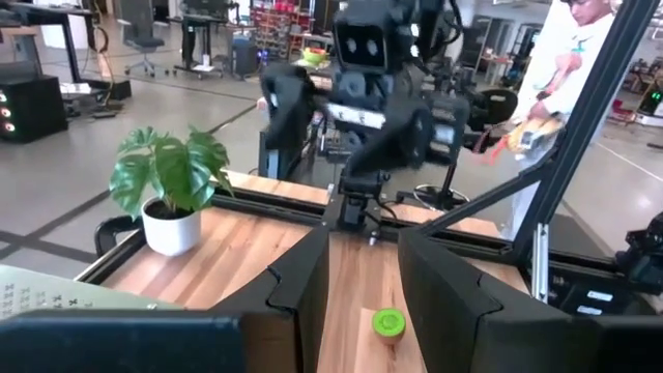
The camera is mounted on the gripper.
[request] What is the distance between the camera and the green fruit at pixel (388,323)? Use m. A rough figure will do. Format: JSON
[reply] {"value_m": 0.5}
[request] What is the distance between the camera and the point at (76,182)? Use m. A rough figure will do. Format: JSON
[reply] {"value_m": 2.4}
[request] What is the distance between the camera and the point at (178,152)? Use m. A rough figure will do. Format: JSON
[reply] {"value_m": 0.5}
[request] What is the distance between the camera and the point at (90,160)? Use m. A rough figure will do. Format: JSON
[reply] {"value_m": 2.7}
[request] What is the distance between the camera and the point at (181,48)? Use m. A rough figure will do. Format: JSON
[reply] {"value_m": 5.4}
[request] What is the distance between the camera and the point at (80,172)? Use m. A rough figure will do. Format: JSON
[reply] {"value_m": 2.5}
